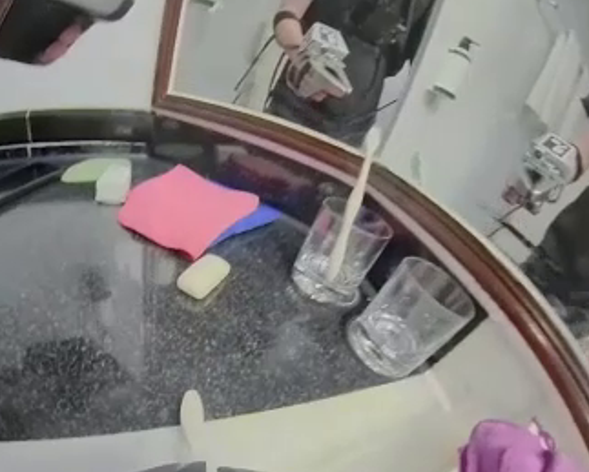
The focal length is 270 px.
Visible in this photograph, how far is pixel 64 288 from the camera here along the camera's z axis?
0.610ft

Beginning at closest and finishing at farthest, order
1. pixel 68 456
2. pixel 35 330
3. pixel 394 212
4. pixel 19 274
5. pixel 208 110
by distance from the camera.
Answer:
pixel 68 456, pixel 35 330, pixel 19 274, pixel 394 212, pixel 208 110

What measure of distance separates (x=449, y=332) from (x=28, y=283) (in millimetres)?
382

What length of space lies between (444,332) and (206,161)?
0.436 m

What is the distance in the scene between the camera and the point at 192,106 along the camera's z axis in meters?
0.456

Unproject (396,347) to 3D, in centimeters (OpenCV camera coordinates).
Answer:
(10.0, 9.7, 24.6)

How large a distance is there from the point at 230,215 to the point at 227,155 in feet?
0.531

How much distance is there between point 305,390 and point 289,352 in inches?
1.51

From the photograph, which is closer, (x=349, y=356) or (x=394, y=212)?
(x=349, y=356)

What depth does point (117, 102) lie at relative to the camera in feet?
1.454

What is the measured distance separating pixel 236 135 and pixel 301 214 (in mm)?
163

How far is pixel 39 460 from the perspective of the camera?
0.073 meters

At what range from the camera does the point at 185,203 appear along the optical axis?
0.346 m

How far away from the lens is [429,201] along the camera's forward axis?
0.324m

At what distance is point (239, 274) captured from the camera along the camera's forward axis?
0.296 metres

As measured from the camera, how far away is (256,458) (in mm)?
137

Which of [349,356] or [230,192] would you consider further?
[230,192]

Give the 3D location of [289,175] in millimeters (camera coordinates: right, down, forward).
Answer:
(-7, -92, 443)

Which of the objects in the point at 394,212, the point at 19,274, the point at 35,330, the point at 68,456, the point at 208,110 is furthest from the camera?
the point at 208,110

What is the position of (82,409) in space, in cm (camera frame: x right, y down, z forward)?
(-13.1, 10.4, 11.3)

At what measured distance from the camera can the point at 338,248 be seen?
28.5 centimetres

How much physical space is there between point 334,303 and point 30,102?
600mm

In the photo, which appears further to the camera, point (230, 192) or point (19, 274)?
point (230, 192)
